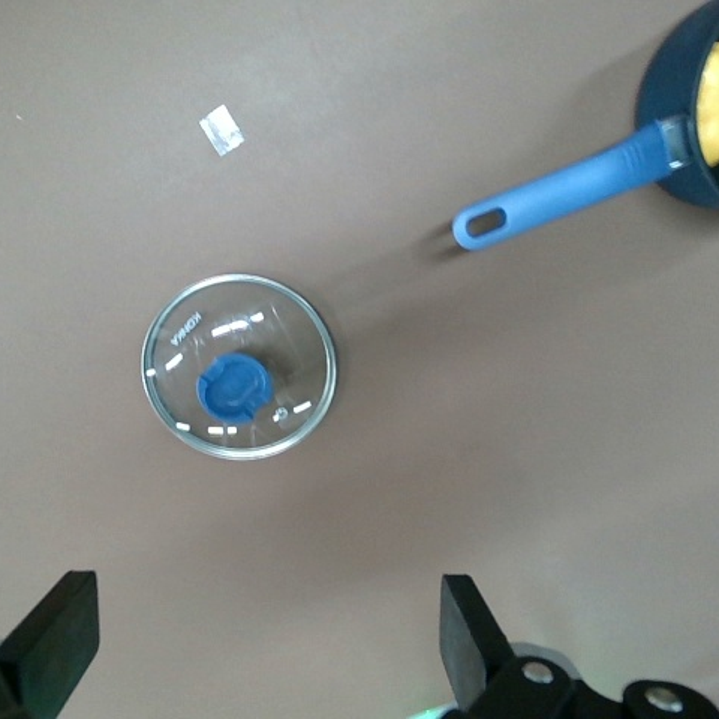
Q: What's the left-right and up-down distance between where the gripper is pointing and the lid near (238, 363), in meters?
A: left by 0.046 metres, then up by 0.038 metres
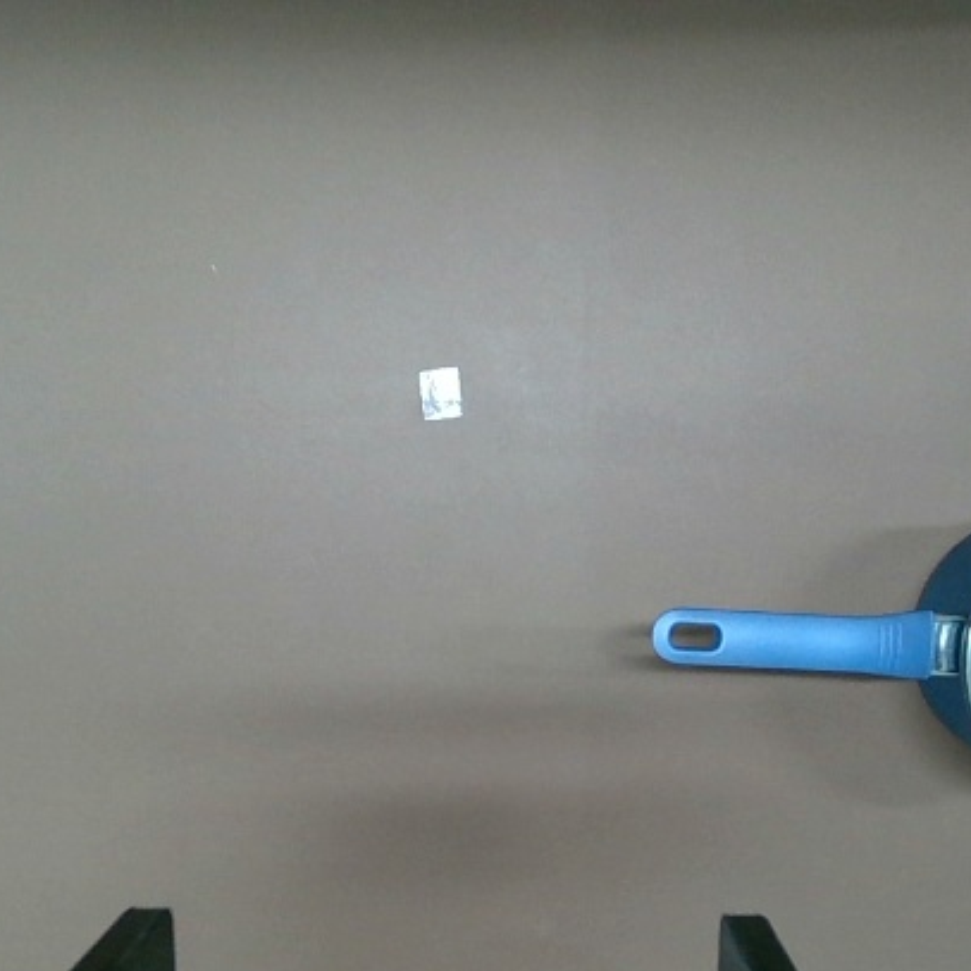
Q: What's the left-right and up-down distance between where the gripper is pointing and the handle near (700, 638), in meters?
A: right by 0.116 metres, then up by 0.001 metres
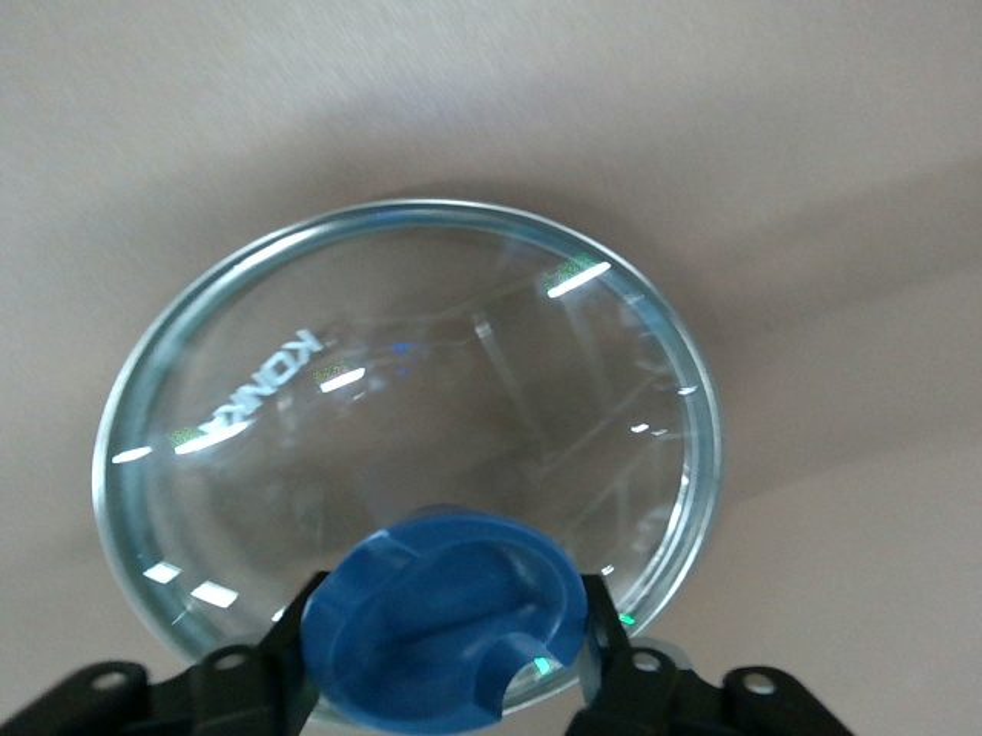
Q: What's the left-right and up-down distance between where the gripper is pointing and the lid near (390, 359), in meters?
A: left by 0.019 metres, then up by 0.066 metres
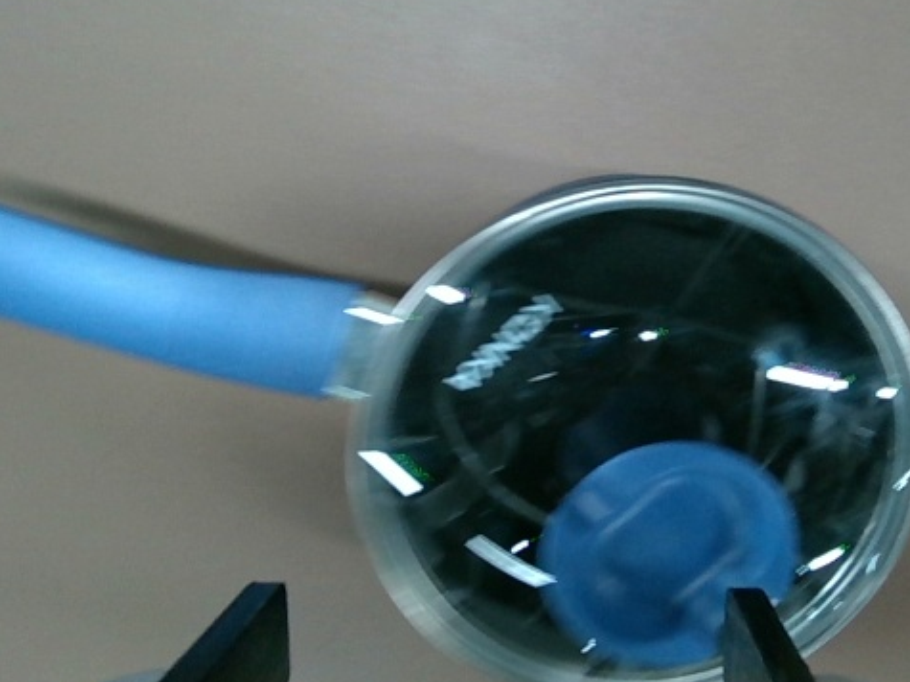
Q: What's the left-right and up-down distance between where the gripper is pointing and the handle near (246, 326), in meters?
A: left by 0.080 metres, then up by 0.056 metres
